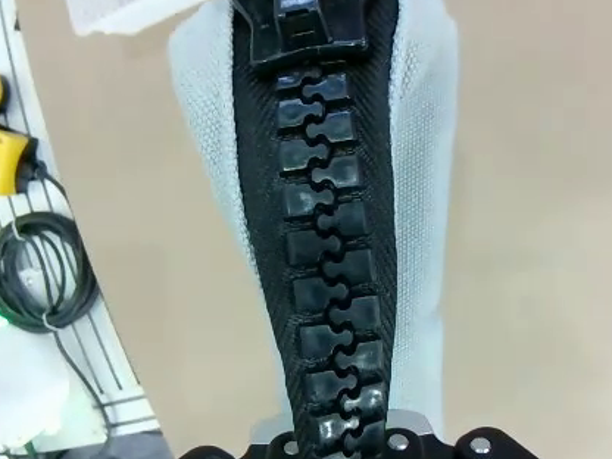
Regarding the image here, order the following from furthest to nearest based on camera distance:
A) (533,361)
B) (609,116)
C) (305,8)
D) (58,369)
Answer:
(58,369) > (533,361) > (609,116) > (305,8)

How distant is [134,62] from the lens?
1.390ft

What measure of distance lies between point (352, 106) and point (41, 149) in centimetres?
60.6

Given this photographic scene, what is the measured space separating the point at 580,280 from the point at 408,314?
345mm

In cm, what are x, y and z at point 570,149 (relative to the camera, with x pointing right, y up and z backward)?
(20.6, 6.3, -38.1)

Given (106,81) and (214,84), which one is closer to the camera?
(214,84)

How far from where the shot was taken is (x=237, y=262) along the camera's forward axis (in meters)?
0.44

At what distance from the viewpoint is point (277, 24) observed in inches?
3.57

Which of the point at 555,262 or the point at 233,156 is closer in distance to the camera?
the point at 233,156

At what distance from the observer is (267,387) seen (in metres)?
0.45

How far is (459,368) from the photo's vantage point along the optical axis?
0.42 meters

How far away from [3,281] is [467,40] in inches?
23.08

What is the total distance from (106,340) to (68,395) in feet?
0.33

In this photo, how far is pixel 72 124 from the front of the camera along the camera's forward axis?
1.448ft

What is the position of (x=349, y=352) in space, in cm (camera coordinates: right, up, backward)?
(0.7, -2.1, -8.8)

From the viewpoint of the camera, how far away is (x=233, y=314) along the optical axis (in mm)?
443

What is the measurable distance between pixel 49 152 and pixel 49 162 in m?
0.01

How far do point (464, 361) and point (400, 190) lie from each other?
0.36 metres

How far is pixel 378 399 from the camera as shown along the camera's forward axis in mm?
89

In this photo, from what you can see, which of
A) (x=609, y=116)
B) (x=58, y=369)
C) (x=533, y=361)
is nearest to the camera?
(x=609, y=116)

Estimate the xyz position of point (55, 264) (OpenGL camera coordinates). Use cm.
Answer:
(-30.2, -4.1, -59.6)

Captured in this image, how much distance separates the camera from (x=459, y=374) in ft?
1.39
